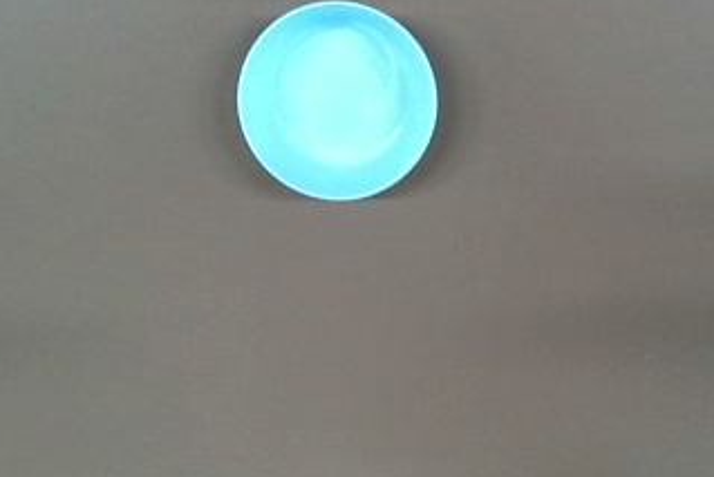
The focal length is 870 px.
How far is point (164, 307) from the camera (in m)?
0.598
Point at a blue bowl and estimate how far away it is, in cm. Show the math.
Pixel: (336, 99)
Opposite edges: (267, 30), (408, 171)
Apparent size = sqrt((408 - 267)^2 + (171 - 30)^2) = 199 px
Actual size ≈ 12.1 cm
Distance = focal length * actual size / apparent size = 870 * 12.1 / 199 = 52.9 cm
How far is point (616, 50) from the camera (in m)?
0.562
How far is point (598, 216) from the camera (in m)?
0.593
